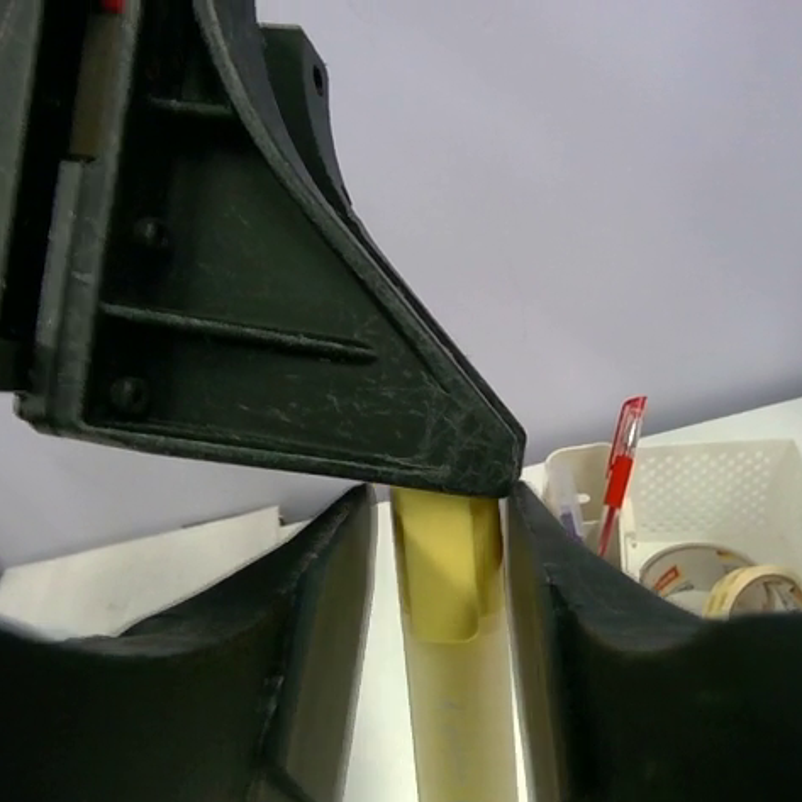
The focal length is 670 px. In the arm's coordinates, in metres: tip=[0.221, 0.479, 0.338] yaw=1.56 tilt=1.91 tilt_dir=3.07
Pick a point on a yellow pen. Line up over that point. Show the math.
Yellow pen: at (448, 534)
Spot straight below the gripper: (437, 498)
Offset right in the image ~ 0.003 m
Offset up in the image ~ -0.016 m
Image right, in the arm's axes = (cos(yaw), sin(yaw)) = (cos(1.56), sin(1.56)) = (0.011, 1.000)
Image up, in the arm's axes = (-sin(yaw), cos(yaw)) = (-1.000, 0.011)
Move = offset right * image right + offset up * image up = 0.003 * (0.011, 1.000) + (-0.016) * (-1.000, 0.011) = (0.016, 0.003) m
Target = tip + move = (0.221, 0.479) + (0.016, 0.003) = (0.237, 0.482) m
Distance to move = sqrt(0.016**2 + 0.003**2) = 0.016 m
Lined up before moving (within 0.02 m)? 0.016 < 0.02, so yes
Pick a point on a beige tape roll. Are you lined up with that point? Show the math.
Beige tape roll: at (760, 589)
Spot straight below the gripper: (437, 498)
Offset right in the image ~ 0.151 m
Offset up in the image ~ 0.174 m, after correcting for the viewing angle (in raw pixels, the point is below the landing spot)
Image right, in the arm's axes = (cos(yaw), sin(yaw)) = (cos(1.56), sin(1.56)) = (0.011, 1.000)
Image up, in the arm's axes = (-sin(yaw), cos(yaw)) = (-1.000, 0.011)
Move = offset right * image right + offset up * image up = 0.151 * (0.011, 1.000) + 0.174 * (-1.000, 0.011) = (-0.172, 0.153) m
Target = tip + move = (0.221, 0.479) + (-0.172, 0.153) = (0.049, 0.632) m
Distance to move = sqrt((-0.172)**2 + 0.153**2) = 0.230 m
Lined up (within 0.02 m)? 0.230 >= 0.02, so no
